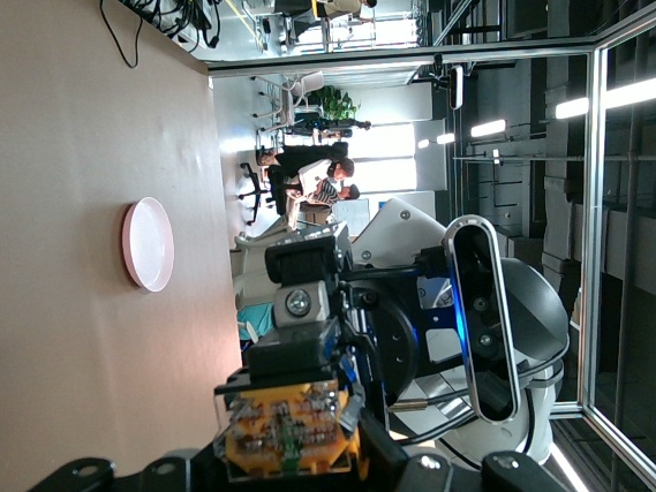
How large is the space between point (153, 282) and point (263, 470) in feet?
2.806

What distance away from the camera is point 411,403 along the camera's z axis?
29.3 cm

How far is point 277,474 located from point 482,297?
0.179 metres

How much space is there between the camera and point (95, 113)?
29.17 inches

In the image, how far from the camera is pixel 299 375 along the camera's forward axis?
4.52 inches

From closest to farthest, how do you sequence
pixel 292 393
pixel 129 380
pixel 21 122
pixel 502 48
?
pixel 292 393 → pixel 21 122 → pixel 129 380 → pixel 502 48

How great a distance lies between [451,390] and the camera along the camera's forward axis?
30.1 cm

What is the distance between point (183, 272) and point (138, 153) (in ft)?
1.022

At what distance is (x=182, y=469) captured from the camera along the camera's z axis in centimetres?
10.3

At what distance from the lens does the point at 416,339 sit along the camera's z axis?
253 millimetres

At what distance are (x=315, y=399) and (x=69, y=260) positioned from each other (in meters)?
0.654

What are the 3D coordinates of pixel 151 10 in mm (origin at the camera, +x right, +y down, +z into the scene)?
(-371, -495, 950)

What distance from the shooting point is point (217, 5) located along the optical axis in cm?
129.6

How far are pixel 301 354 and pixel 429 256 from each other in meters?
0.158

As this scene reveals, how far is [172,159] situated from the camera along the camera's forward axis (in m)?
1.049

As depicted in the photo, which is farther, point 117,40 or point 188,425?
point 188,425

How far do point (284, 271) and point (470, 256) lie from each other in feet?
0.433

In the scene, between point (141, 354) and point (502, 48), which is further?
point (502, 48)

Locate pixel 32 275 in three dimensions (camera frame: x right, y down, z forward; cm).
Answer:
(-37.6, 3.8, 57.2)

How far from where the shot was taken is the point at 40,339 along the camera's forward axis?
578mm

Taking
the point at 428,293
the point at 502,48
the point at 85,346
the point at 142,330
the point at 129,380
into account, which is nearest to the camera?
the point at 428,293

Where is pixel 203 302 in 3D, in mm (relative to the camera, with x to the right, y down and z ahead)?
(-333, 152, 1203)

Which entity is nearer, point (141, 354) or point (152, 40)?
point (141, 354)
